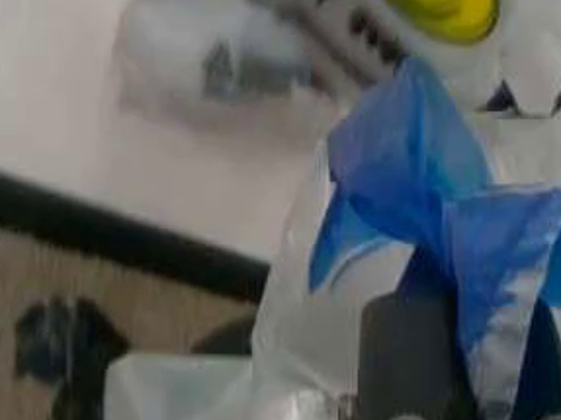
> what depth is the spot at [241, 63] at
Report lengths in centimetres.
45.0 cm.
> what depth is the spot at [534, 254] at
Report lengths in centimetres.
10.7 cm.
> what depth is the spot at [83, 208] at
Report lengths in centimetres.
58.0 cm.
